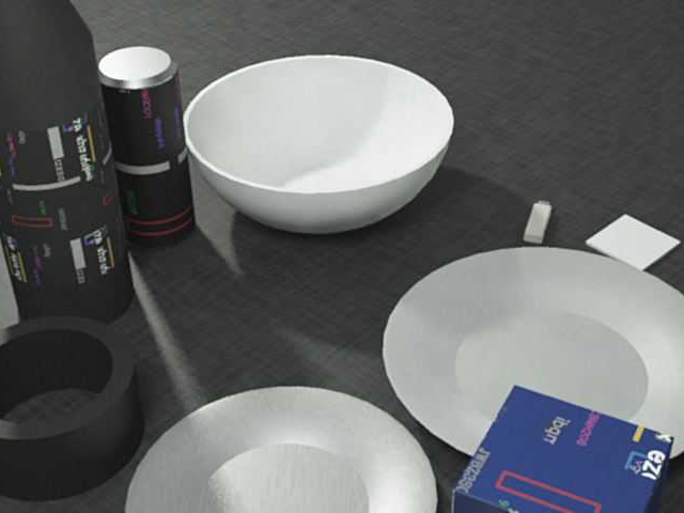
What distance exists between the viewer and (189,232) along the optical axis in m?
0.803

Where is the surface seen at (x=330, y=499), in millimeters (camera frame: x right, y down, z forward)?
(-6, 131, 610)

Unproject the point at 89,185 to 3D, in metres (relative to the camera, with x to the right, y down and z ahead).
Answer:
(-0.149, -0.042, 0.675)

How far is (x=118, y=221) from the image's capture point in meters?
0.714

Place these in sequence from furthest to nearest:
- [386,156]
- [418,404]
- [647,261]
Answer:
[386,156]
[647,261]
[418,404]

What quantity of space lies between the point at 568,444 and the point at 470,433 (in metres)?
0.161

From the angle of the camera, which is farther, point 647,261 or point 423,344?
point 647,261

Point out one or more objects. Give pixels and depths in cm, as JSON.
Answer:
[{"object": "can", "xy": [149, 146], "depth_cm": 74.5}, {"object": "plug", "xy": [538, 222], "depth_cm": 80.6}, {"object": "tile", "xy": [633, 243], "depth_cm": 79.1}]

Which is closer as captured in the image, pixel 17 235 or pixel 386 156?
pixel 17 235

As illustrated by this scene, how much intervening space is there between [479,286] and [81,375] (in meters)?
0.257

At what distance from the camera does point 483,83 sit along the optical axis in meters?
0.985

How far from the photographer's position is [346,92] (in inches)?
34.98

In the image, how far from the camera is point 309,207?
0.741 m

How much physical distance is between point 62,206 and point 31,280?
0.061 metres

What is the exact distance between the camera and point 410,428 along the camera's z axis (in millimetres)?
656

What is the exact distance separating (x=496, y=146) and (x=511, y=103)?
0.073 m

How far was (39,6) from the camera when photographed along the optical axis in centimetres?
61.4

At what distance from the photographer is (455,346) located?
70.4 cm
